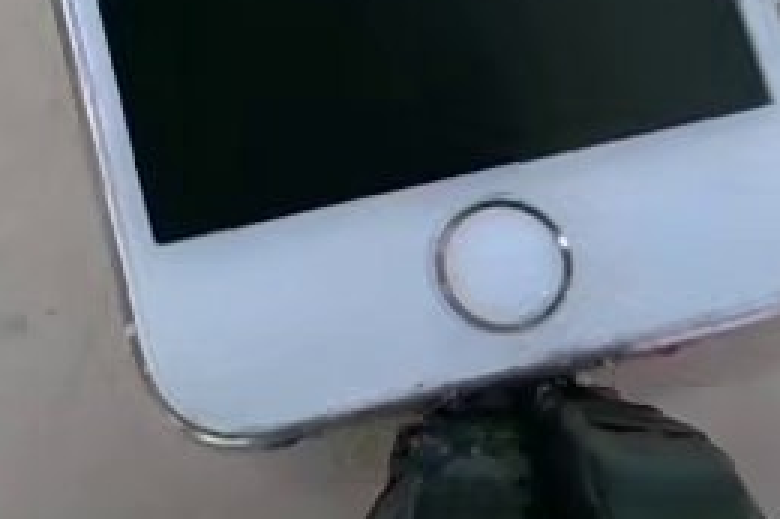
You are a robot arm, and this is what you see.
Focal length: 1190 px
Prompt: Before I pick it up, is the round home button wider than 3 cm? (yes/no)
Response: no

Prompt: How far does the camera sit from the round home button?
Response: approx. 9.5 cm

